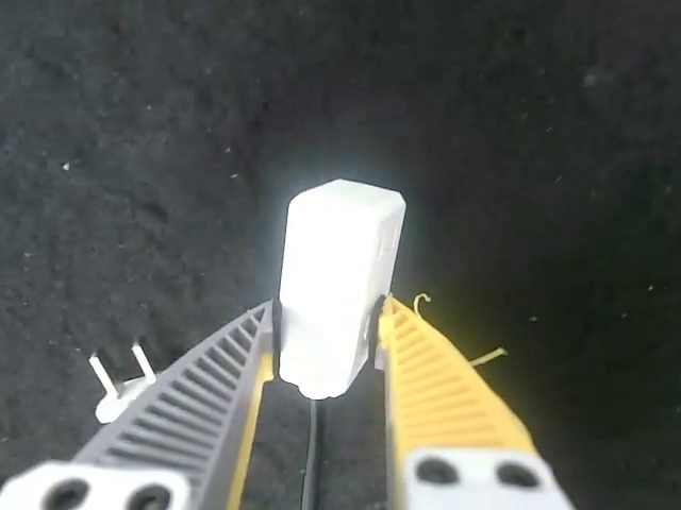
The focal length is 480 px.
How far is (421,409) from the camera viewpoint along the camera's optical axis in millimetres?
92

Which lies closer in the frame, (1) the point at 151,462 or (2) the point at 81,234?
(1) the point at 151,462

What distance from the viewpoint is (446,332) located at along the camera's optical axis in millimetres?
142

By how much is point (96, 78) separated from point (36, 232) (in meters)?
0.048

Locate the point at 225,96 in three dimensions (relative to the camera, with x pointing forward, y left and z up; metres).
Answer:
(0.132, 0.028, 0.041)

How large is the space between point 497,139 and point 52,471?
0.397 feet

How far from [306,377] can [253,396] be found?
0.084 ft

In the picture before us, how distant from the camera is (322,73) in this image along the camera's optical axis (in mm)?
130

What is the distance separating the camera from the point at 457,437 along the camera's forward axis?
3.29 inches

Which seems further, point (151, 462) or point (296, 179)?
point (296, 179)

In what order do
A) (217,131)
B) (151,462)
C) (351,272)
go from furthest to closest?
(217,131) > (351,272) > (151,462)

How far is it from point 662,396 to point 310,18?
147 mm

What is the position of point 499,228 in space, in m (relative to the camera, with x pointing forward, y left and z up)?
(0.135, -0.048, 0.005)

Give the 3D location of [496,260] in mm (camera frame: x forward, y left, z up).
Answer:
(137, -47, -4)

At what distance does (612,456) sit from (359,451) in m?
0.077

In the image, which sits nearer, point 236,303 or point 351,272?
point 351,272

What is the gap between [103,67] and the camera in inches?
5.21

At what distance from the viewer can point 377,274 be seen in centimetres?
11.9

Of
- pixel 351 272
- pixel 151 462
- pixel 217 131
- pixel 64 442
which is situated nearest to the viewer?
pixel 151 462

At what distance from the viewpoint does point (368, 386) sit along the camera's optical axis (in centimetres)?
14.6

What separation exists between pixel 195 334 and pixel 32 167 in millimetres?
67

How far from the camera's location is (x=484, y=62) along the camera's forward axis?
126 mm

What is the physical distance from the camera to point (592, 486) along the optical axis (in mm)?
150
